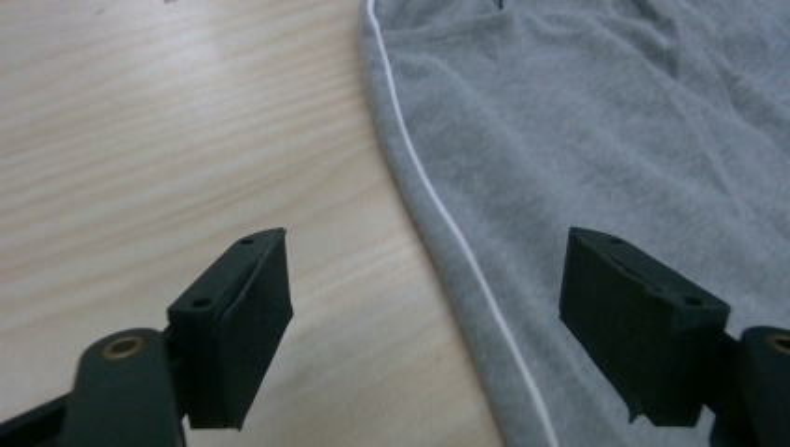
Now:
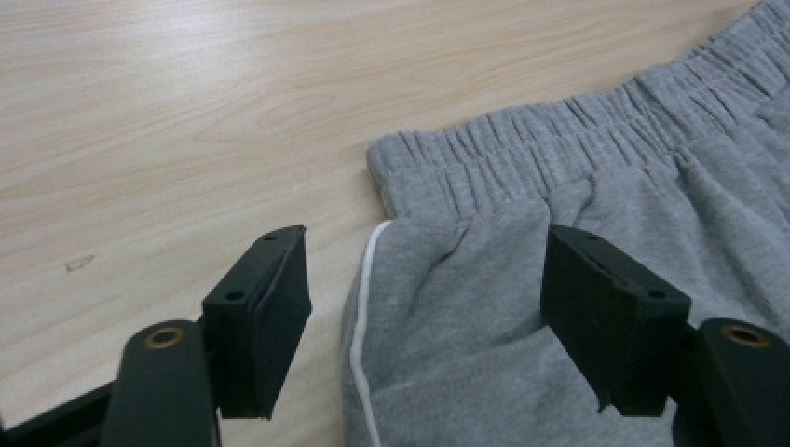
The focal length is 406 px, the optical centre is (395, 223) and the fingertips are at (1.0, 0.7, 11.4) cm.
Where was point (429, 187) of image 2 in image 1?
out of view
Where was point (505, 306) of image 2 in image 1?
[469, 8]
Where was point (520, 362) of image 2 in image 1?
[500, 29]
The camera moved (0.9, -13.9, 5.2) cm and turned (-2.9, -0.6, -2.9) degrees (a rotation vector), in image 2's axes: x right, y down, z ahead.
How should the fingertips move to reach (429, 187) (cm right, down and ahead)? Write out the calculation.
Match in image 1: out of view, so can't triangulate
Estimated depth ≈ 16.7 cm
Right of the camera = (x - centre x) · depth / focal length = (429 - 395) · 16.7 / 406 = 1.4 cm
Down from the camera = (y - centre y) · depth / focal length = (187 - 223) · 16.7 / 406 = -1.5 cm
Offset = (right, down, depth) - fingertips = (1.4, -1.5, 16.7) - (1.0, 0.7, 11.4) = (0.4, -2.2, 5.3) cm
If I closed now, would that point be between the fingertips? no
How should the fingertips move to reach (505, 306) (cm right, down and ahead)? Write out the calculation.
Match in image 1: (469, 8)
Lens distortion: small
With the camera's turn undone = (469, 8) rotated by (2.9, 0.6, 2.9) degrees = (487, -15)
Disparity in y = -15 - 306 = -321 px
Pixels from centre = -15 - 223 = -238 px
Depth = (focal length · move down - pixels from centre · move ahead) / disparity = (406 · (-13.9) - (-238) · 5.2) / (-321) = (-5643.4 - (-1237.6)) / (-321) = -4405.8 / (-321) = 13.7 cm
Right of the camera = (x - centre x) · depth / focal length = (505 - 395) · 13.7 / 406 = 3.7 cm
Down from the camera = (y - centre y) · depth / focal length = (306 - 223) · 13.7 / 406 = 2.8 cm
Offset = (right, down, depth) - fingertips = (3.7, 2.8, 13.7) - (1.0, 0.7, 11.4) = (2.7, 2.1, 2.3) cm
If I closed now, would that point be between the fingertips? no
